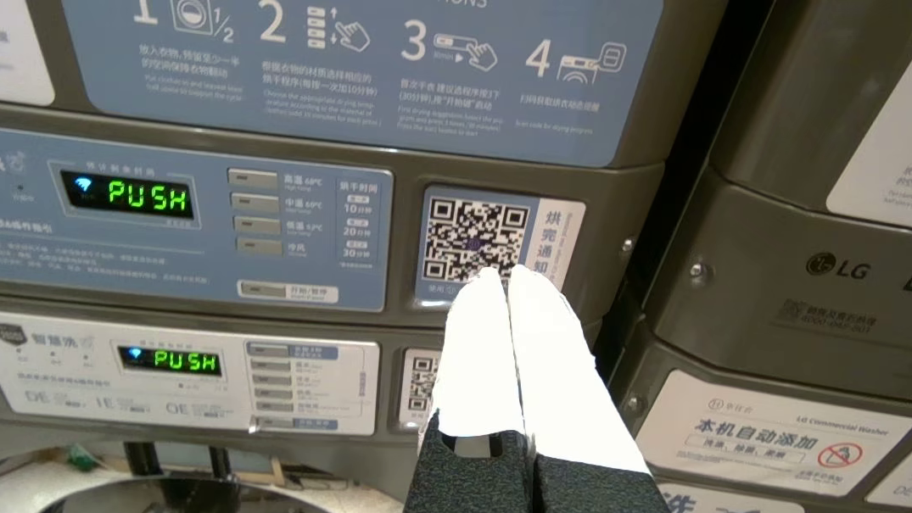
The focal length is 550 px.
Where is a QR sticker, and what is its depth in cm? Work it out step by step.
Pixel: (475, 242)
Endpoints: (419, 245), (569, 263)
Span in pixels = sqrt((569 - 419)^2 + (263 - 245)^2) = 151 px
Actual span ≈ 10.0 cm
Distance from the camera = focal length * actual span / span in pixels = 550 * 10.0 / 151 = 36.4 cm
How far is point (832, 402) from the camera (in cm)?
42.0
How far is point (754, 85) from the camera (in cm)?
31.7
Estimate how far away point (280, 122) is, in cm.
29.3
